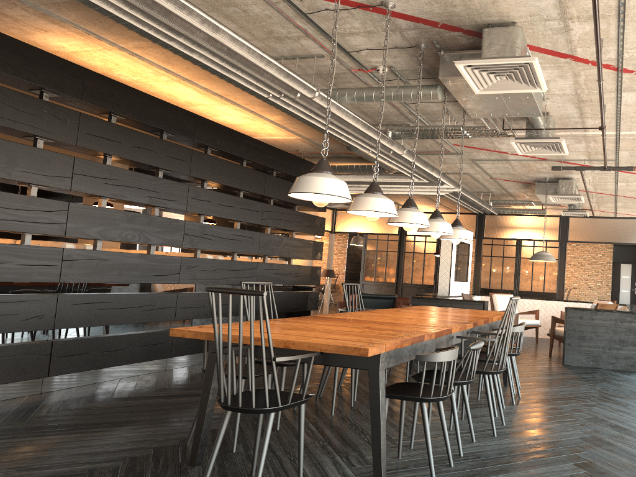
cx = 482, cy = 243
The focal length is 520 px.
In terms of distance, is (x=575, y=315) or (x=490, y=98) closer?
(x=490, y=98)

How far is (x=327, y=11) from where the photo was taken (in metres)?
3.92

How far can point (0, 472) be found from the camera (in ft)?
8.78

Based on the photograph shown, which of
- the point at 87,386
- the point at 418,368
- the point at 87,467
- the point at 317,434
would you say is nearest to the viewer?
the point at 87,467

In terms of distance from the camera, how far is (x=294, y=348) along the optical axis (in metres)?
2.53

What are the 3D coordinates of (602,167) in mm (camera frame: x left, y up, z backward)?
(-1644, 1045, -7077)

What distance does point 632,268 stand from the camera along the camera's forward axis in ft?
60.2

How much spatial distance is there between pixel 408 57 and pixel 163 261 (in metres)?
3.24

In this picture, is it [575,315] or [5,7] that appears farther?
[575,315]

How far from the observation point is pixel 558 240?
38.6ft

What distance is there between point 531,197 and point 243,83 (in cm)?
798

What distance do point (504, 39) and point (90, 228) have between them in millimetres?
3901

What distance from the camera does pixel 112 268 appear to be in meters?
4.73

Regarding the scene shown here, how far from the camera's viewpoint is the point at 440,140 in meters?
7.42

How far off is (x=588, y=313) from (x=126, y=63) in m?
6.24

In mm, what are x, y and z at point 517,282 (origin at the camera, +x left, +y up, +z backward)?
(-888, -970, -12989)

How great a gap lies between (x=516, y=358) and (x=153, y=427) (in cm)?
513

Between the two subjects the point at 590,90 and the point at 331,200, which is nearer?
the point at 331,200

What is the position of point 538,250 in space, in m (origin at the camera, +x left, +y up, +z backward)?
(-1.43, -0.17, -12.94)

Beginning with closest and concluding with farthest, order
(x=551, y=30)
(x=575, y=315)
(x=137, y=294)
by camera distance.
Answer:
(x=551, y=30)
(x=137, y=294)
(x=575, y=315)

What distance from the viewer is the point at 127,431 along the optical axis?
3429mm

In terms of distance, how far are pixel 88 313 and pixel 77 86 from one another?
195cm

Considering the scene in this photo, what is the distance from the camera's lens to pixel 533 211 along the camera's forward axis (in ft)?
41.6
